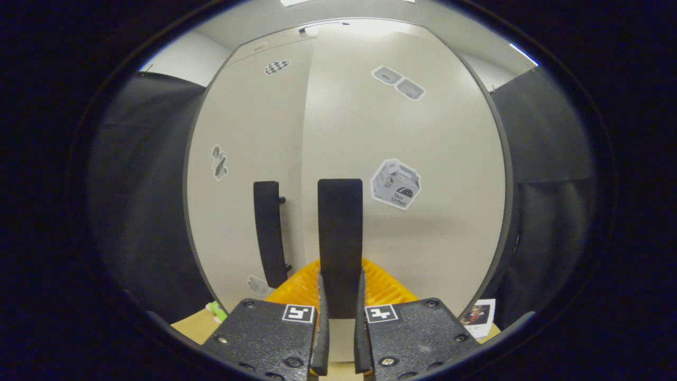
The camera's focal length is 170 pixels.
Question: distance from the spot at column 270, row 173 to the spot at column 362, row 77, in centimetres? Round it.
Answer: about 17 centimetres

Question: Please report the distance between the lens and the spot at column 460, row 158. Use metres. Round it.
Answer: about 0.15 metres

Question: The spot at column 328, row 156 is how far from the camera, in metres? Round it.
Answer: about 0.15 metres

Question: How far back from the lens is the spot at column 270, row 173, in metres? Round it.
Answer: about 0.19 metres

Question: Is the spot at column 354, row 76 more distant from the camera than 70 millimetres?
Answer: yes

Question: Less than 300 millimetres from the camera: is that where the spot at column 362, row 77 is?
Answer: yes

